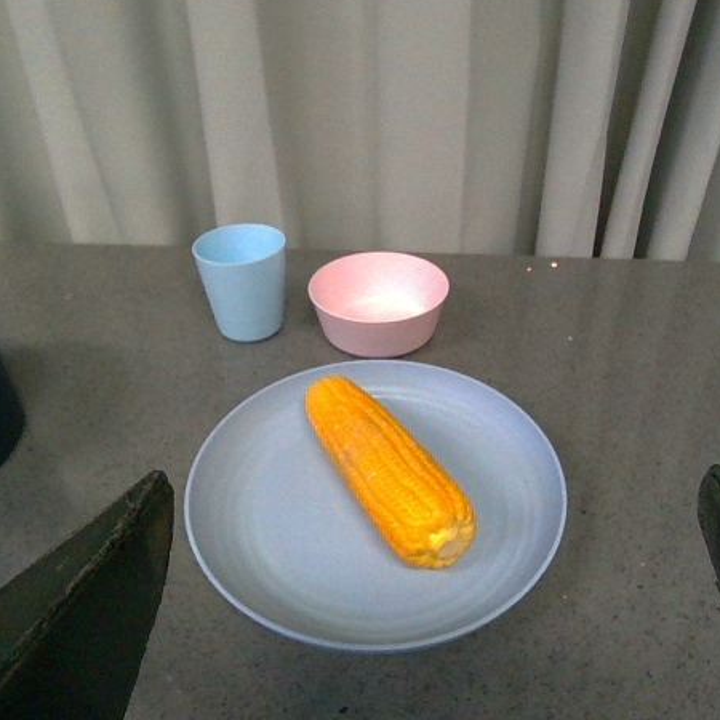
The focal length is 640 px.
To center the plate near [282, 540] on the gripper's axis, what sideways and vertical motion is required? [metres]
It's 0.067 m to the left and 0.218 m down.
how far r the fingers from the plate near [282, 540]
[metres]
About 0.297 m from the plate near [282, 540].
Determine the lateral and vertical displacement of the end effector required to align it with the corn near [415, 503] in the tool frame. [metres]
To center the corn near [415, 503] on the tool axis, the gripper moves 0.010 m to the right and 0.174 m down.
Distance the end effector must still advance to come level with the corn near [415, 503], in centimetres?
17.6 cm or so.
